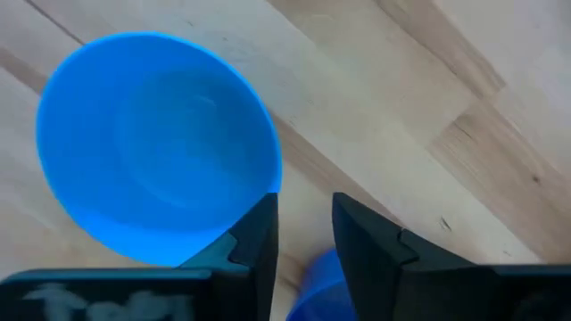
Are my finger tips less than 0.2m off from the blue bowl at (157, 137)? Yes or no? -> yes
